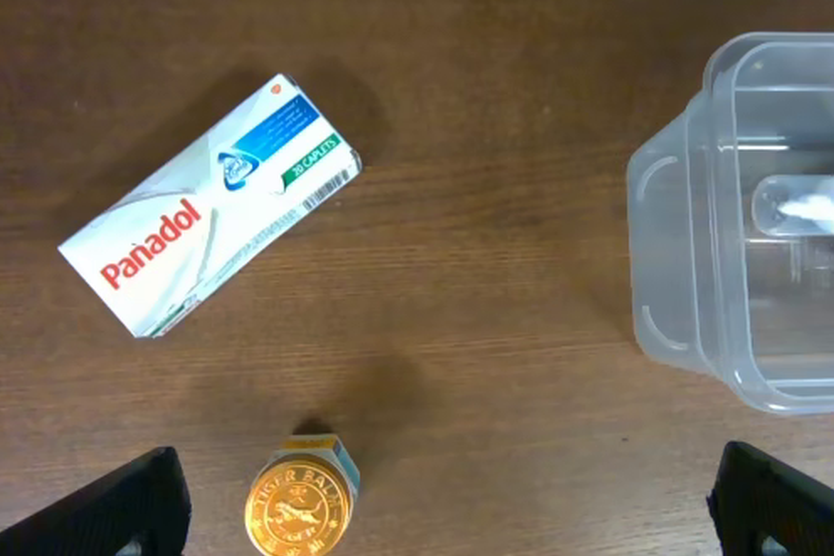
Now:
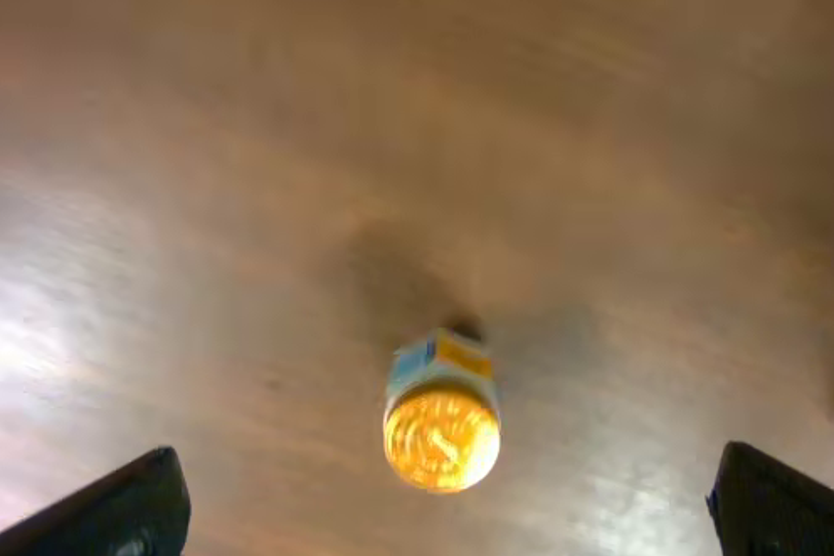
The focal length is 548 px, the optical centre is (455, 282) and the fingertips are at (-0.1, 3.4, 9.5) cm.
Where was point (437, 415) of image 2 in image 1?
[285, 484]
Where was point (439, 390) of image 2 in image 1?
[287, 461]
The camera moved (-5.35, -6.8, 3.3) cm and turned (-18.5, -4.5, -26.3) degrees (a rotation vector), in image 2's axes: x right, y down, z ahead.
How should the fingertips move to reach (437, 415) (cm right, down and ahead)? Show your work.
In image 1: (285, 484)
Lens distortion: small
Without the rotation = (285, 484) rotated by (18.5, 4.5, 26.3) degrees = (308, 223)
Disparity in y = 223 - 415 = -192 px
Pixels from centre = 223 - 282 = -59 px
Depth = (focal length * move down - pixels from centre * move ahead) / disparity = (548 * (-6.8) - (-59) * 3.3) / (-192) = (-3726.4 - (-194.7)) / (-192) = -3531.7 / (-192) = 18.4 cm
Right of the camera = (x - centre x) * depth / focal length = (437 - 455) * 18.4 / 548 = -0.6 cm
Down from the camera = (y - centre y) * depth / focal length = (415 - 282) * 18.4 / 548 = 4.5 cm
From the fingertips = (right, down, depth) - fingertips = (-0.6, 4.5, 18.4) - (-0.1, 3.4, 9.5) = (-0.5, 1.1, 8.9) cm
Between the fingers? no
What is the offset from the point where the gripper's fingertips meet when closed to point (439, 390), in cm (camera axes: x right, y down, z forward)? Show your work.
In image 1: (287, 461)
Lens distortion: small
Without the rotation = (287, 461) rotated by (18.5, 4.5, 26.3) degrees = (317, 204)
Disparity in y = 204 - 390 = -186 px
Pixels from centre = 204 - 282 = -78 px
Depth = (focal length * move down - pixels from centre * move ahead) / disparity = (548 * (-6.8) - (-78) * 3.3) / (-186) = (-3726.4 - (-257.4)) / (-186) = -3469 / (-186) = 18.7 cm
Right of the camera = (x - centre x) * depth / focal length = (439 - 455) * 18.7 / 548 = -0.5 cm
Down from the camera = (y - centre y) * depth / focal length = (390 - 282) * 18.7 / 548 = 3.7 cm
From the fingertips = (right, down, depth) - fingertips = (-0.5, 3.7, 18.7) - (-0.1, 3.4, 9.5) = (-0.4, 0.3, 9.2) cm
Between the fingers? no
